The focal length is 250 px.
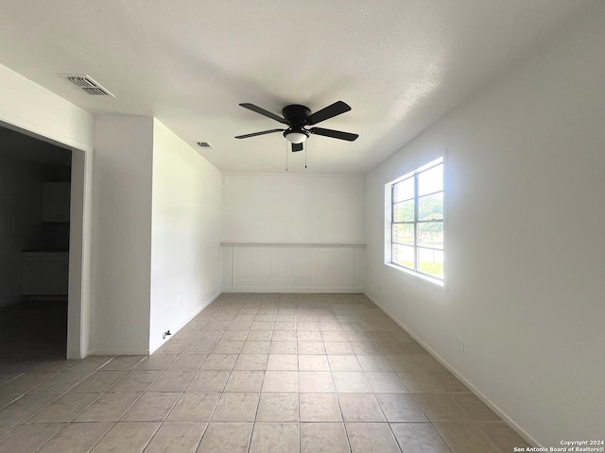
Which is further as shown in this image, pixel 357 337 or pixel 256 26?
pixel 357 337

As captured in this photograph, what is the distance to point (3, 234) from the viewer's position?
4320 millimetres

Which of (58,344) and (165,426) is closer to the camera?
(165,426)

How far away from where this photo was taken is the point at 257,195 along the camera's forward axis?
18.2ft

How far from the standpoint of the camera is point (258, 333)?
333 cm

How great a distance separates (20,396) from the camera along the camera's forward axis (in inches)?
79.9

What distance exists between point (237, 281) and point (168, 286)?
2398mm

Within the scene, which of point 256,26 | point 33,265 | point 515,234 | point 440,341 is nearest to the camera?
point 256,26

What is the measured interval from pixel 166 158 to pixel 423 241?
334 cm

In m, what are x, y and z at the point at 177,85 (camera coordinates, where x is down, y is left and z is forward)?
(-1.15, 1.02, 2.07)

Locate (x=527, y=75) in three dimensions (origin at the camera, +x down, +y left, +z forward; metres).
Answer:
(-0.98, -1.47, 1.66)

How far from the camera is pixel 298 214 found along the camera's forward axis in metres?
5.59

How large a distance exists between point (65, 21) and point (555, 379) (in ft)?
11.3

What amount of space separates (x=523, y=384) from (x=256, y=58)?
2.79m

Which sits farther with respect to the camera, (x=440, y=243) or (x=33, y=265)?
(x=33, y=265)

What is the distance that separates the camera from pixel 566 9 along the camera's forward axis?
1.30m

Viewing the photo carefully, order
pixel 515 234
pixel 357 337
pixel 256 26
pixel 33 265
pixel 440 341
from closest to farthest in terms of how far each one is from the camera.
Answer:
1. pixel 256 26
2. pixel 515 234
3. pixel 440 341
4. pixel 357 337
5. pixel 33 265

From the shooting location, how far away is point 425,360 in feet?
8.71

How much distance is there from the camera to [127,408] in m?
1.93

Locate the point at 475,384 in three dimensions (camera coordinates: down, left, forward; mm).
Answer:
(1312, -1438, 2109)

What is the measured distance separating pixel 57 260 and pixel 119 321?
329cm

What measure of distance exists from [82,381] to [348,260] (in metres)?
4.48

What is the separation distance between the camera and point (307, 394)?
82.9 inches
